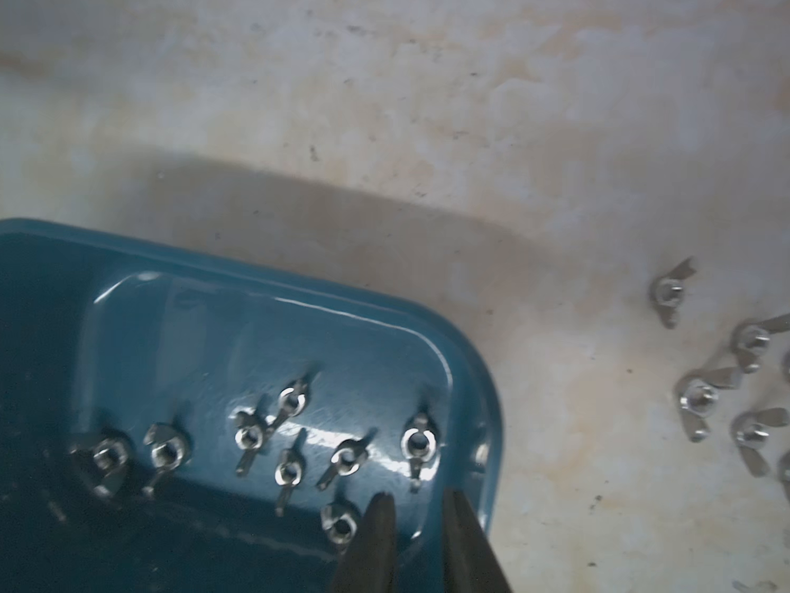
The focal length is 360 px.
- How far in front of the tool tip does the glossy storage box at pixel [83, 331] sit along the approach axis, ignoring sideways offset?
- roughly 10.6 cm
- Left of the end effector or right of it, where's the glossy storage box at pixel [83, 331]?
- left
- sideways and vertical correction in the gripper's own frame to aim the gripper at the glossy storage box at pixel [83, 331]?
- left: 19.7 cm, down: 2.3 cm
